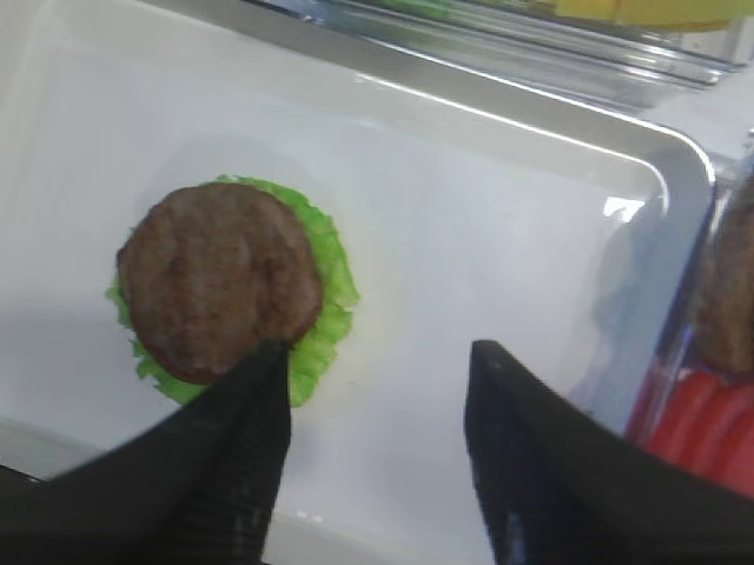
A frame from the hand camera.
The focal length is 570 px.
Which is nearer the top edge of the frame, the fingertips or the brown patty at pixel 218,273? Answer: the brown patty at pixel 218,273
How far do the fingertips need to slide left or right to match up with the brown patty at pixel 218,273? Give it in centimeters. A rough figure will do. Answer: left by 7cm
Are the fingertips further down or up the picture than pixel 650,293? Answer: down
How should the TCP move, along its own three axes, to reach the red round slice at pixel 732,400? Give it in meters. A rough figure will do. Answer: right by 0.15m, then down by 0.07m, then forward by 0.11m
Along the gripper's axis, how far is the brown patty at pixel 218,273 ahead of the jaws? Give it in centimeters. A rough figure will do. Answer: about 14cm
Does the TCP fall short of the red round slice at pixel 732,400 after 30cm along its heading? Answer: no
